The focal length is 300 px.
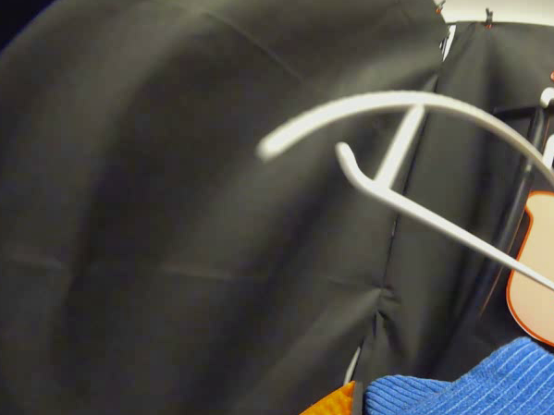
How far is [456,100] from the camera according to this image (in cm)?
61.0

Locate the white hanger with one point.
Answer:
(428,184)

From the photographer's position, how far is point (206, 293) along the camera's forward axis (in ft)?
1.269

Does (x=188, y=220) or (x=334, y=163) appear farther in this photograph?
(x=334, y=163)

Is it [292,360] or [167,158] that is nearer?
[167,158]

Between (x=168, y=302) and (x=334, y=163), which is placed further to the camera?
(x=334, y=163)

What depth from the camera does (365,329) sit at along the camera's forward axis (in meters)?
0.588

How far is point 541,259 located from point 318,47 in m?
0.553

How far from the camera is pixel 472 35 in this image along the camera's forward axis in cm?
62.6

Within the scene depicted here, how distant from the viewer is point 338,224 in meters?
0.524

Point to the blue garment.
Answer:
[520, 409]

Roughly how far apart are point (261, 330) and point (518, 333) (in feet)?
1.447

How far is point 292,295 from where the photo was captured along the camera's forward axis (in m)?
0.480

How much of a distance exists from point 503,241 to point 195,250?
0.344 meters

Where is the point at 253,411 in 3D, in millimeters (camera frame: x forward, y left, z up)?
(442, 81, -428)

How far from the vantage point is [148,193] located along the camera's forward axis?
12.77 inches

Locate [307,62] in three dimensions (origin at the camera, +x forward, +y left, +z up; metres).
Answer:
(0.422, -0.029, 0.263)

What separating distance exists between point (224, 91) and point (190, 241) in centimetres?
21.6

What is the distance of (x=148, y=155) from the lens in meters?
0.316
